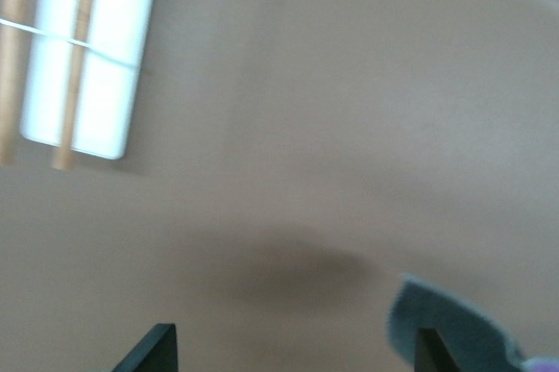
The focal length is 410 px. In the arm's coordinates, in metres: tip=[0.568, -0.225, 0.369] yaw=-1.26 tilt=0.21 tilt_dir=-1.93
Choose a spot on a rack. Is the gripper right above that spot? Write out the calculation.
Rack: pixel (116, 57)
Spot straight below the gripper: (268, 185)
Error right in the image ≈ -0.164 m
Error up in the image ≈ 0.157 m
Image right, in the arm's axes = (cos(yaw), sin(yaw)) = (cos(-1.26), sin(-1.26)) = (0.306, -0.952)
Image up, in the arm's axes = (-sin(yaw), cos(yaw)) = (0.952, 0.306)
Move = error right * image right + error up * image up = -0.164 * (0.306, -0.952) + 0.157 * (0.952, 0.306) = (0.099, 0.204) m
Target = tip + move = (0.568, -0.225) + (0.099, 0.204) = (0.667, -0.021) m
Length of the move = sqrt(0.099^2 + 0.204^2) = 0.227 m
Lined up (within 0.02 m)? 0.227 >= 0.02, so no
